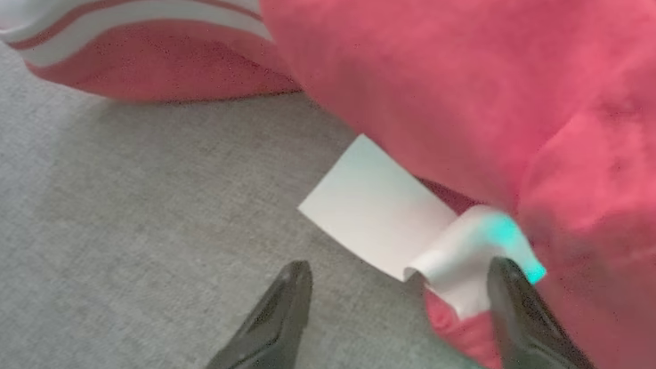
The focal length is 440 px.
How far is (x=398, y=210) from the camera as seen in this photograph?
11.0 centimetres

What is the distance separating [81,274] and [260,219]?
0.05 m

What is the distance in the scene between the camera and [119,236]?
0.443ft

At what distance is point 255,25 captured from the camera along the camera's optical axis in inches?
4.84

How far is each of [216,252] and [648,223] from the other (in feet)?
0.34

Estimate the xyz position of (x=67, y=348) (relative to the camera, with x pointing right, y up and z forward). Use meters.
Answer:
(-0.067, -0.043, 0.119)

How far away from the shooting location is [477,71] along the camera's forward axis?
88 millimetres

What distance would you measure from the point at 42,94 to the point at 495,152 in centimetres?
16.9

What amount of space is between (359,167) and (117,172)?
0.08m

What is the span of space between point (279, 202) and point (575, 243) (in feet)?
0.27

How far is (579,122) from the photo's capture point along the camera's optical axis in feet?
0.25

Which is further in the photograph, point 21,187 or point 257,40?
point 21,187

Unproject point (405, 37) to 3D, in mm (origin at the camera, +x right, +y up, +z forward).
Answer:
(16, 29, 91)

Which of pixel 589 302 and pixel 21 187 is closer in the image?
pixel 589 302

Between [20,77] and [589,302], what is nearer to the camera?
[589,302]

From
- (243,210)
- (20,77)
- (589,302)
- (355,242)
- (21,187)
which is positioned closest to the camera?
(589,302)

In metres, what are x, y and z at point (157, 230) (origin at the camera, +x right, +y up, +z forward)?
(-0.048, -0.014, 0.133)

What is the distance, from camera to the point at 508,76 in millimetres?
87

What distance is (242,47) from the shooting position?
0.13m

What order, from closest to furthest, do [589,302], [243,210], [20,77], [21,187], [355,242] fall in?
1. [589,302]
2. [355,242]
3. [243,210]
4. [21,187]
5. [20,77]

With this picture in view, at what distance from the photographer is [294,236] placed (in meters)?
0.12

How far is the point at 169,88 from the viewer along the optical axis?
15.5cm
